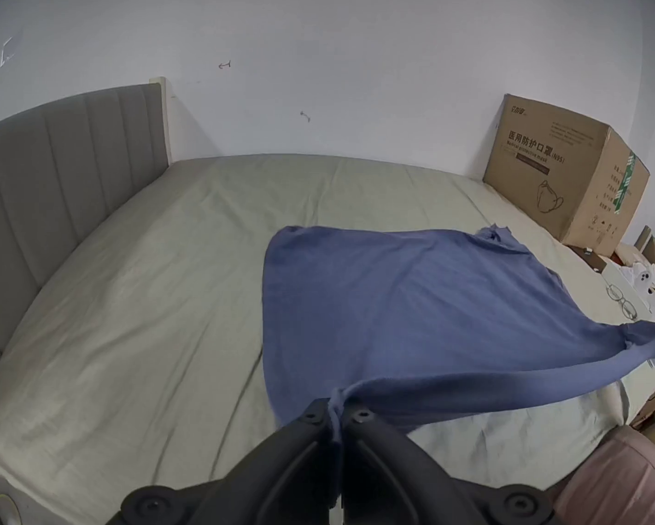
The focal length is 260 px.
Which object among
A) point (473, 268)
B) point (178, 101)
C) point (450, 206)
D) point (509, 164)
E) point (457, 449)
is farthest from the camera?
point (509, 164)

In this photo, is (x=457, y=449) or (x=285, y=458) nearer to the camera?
(x=285, y=458)

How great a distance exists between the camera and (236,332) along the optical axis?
1.004 feet

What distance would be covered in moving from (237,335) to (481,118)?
1367 mm

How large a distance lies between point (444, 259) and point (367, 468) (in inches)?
18.44

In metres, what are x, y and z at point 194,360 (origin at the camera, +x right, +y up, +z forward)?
(-0.157, -0.110, 0.267)

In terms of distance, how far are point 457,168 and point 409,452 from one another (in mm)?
1385

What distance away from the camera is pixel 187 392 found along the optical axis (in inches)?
9.19

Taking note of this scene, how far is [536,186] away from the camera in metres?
0.84

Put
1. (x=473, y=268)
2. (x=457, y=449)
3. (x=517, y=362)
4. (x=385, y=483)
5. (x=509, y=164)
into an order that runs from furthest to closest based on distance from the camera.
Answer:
(x=509, y=164) > (x=473, y=268) > (x=517, y=362) > (x=457, y=449) > (x=385, y=483)

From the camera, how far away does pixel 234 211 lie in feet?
1.88

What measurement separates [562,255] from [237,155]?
1.28 metres

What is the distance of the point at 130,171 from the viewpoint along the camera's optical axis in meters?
0.66

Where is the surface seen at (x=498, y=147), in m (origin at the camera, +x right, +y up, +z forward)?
(0.844, 0.601, 1.064)

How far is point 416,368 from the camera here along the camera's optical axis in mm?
280

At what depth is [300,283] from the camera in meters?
0.39

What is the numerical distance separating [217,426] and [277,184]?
64.8 cm

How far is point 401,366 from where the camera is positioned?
0.926 ft

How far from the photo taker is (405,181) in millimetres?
883

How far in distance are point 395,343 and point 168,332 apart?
11.57 inches

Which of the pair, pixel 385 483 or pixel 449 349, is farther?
pixel 449 349

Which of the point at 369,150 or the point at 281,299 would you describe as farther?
the point at 369,150

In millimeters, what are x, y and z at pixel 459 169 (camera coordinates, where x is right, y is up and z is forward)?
(658, 485, 1175)
